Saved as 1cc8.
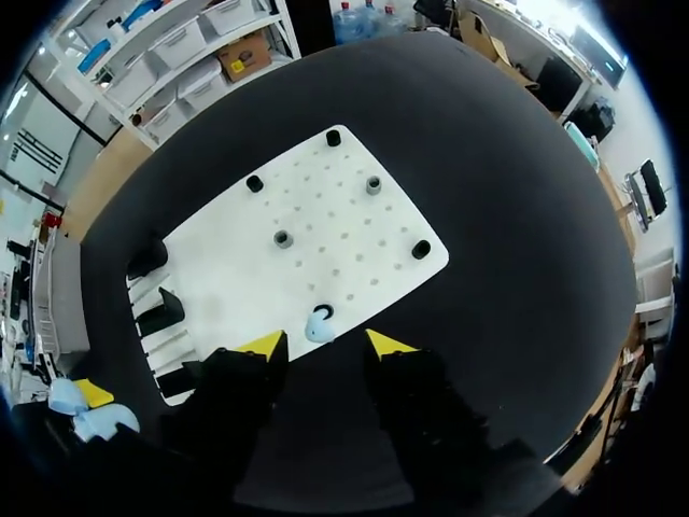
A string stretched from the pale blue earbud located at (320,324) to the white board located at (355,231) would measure 7 centimetres.
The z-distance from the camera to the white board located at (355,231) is 17 centimetres.
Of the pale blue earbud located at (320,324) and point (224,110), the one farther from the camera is point (224,110).
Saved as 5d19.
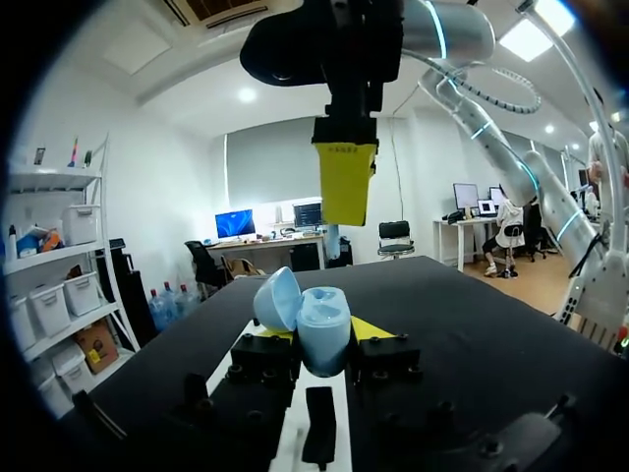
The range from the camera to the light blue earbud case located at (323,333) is 9 centimetres.
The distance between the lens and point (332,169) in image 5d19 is 9 centimetres.
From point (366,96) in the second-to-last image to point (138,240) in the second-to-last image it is 32 centimetres.
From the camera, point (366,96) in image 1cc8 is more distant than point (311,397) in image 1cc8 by 6 centimetres.
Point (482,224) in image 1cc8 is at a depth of 16 centimetres.
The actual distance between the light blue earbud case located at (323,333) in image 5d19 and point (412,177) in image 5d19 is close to 304 centimetres.
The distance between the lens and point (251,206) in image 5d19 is 282 centimetres.
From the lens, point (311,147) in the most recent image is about 270 centimetres away.
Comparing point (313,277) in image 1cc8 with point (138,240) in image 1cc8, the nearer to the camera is point (313,277) in image 1cc8.
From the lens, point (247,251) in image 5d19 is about 253 centimetres away.
